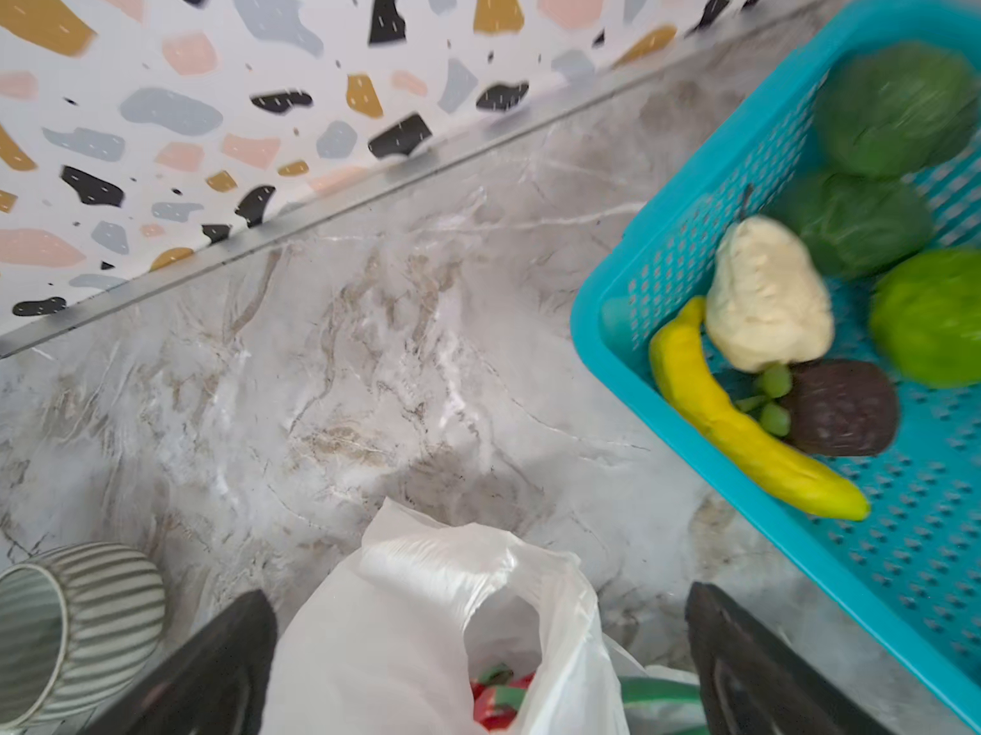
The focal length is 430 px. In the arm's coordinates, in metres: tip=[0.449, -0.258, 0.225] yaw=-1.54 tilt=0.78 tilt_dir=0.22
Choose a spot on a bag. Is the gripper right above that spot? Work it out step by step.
Bag: at (440, 602)
Going straight down, the gripper lands at: (527, 560)
Offset right in the picture ≈ -0.049 m
Offset up in the picture ≈ -0.022 m
Picture right, in the arm's axes = (cos(yaw), sin(yaw)) = (cos(-1.54), sin(-1.54)) = (0.031, -1.000)
Picture up, in the arm's axes = (-sin(yaw), cos(yaw)) = (1.000, 0.031)
Move = offset right × picture right + offset up × picture up = -0.049 × (0.031, -1.000) + (-0.022) × (1.000, 0.031) = (-0.024, 0.048) m
New position = tip + move = (0.449, -0.258) + (-0.024, 0.048) = (0.425, -0.210) m
Distance to move = √((-0.024)² + 0.048²) = 0.054 m
Lined up (within 0.02 m)? 0.054 ≥ 0.02, so no
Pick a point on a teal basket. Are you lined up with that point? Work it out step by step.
Teal basket: at (969, 570)
Going straight down, the gripper lands at: (527, 560)
Offset right in the picture ≈ 0.249 m
Offset up in the picture ≈ -0.009 m
Picture right, in the arm's axes = (cos(yaw), sin(yaw)) = (cos(-1.54), sin(-1.54)) = (0.031, -1.000)
Picture up, in the arm's axes = (-sin(yaw), cos(yaw)) = (1.000, 0.031)
Move = offset right × picture right + offset up × picture up = 0.249 × (0.031, -1.000) + (-0.009) × (1.000, 0.031) = (-0.001, -0.249) m
New position = tip + move = (0.449, -0.258) + (-0.001, -0.249) = (0.448, -0.507) m
Distance to move = √((-0.001)² + (-0.249)²) = 0.249 m
Lined up (within 0.02 m)? 0.249 ≥ 0.02, so no
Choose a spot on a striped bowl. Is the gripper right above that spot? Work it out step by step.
Striped bowl: at (69, 661)
Going straight down, the gripper lands at: (527, 560)
Offset right in the picture ≈ -0.278 m
Offset up in the picture ≈ -0.055 m
Picture right, in the arm's axes = (cos(yaw), sin(yaw)) = (cos(-1.54), sin(-1.54)) = (0.031, -1.000)
Picture up, in the arm's axes = (-sin(yaw), cos(yaw)) = (1.000, 0.031)
Move = offset right × picture right + offset up × picture up = -0.278 × (0.031, -1.000) + (-0.055) × (1.000, 0.031) = (-0.064, 0.276) m
New position = tip + move = (0.449, -0.258) + (-0.064, 0.276) = (0.385, 0.018) m
Distance to move = √((-0.064)² + 0.276²) = 0.283 m
Lined up (within 0.02 m)? 0.283 ≥ 0.02, so no
